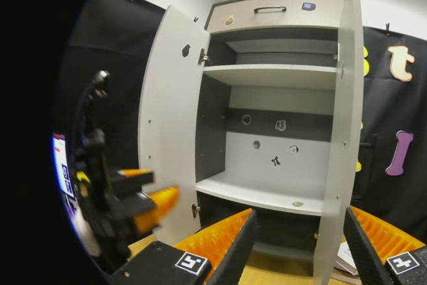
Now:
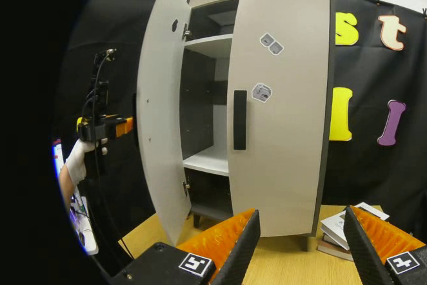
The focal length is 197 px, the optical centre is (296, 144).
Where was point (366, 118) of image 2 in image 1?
[375, 149]
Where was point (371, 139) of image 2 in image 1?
[380, 170]
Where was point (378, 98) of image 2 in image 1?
[387, 129]
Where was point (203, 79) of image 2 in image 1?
[218, 105]
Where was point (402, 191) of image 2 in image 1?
[409, 218]
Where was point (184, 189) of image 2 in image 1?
[194, 211]
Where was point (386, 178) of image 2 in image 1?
[393, 206]
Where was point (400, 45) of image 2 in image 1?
[409, 76]
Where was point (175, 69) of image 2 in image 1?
[191, 93]
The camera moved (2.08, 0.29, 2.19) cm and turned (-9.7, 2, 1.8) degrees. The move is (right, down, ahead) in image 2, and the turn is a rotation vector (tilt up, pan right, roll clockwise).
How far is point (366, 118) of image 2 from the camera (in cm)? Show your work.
Same point in image 1: (375, 149)
Lens distortion: too large to triangulate
Depth by eye ≈ 99.0 cm
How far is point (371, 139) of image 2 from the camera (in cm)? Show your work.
Same point in image 1: (380, 170)
Lens distortion: too large to triangulate
Depth by eye ≈ 102.4 cm
